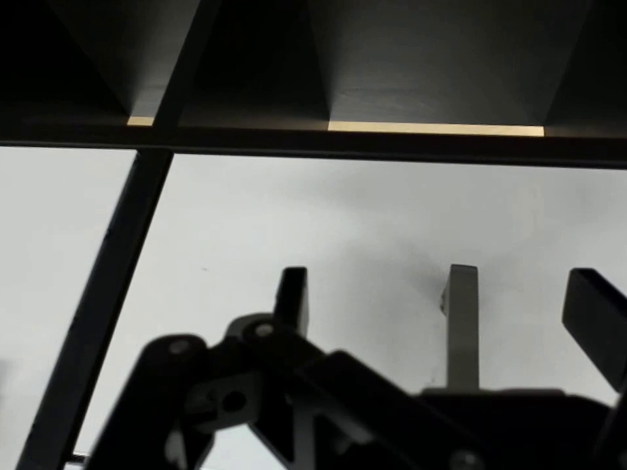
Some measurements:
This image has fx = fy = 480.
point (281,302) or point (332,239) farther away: Point (332,239)
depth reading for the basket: Basket not visible
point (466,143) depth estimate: 26 cm
